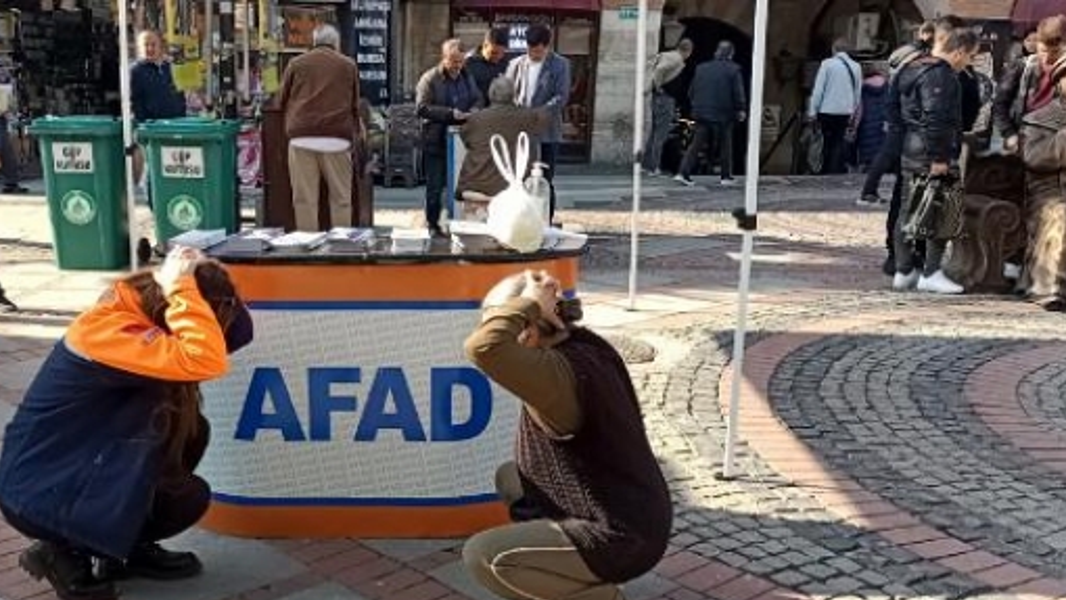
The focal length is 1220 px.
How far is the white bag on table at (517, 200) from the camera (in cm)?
387.7
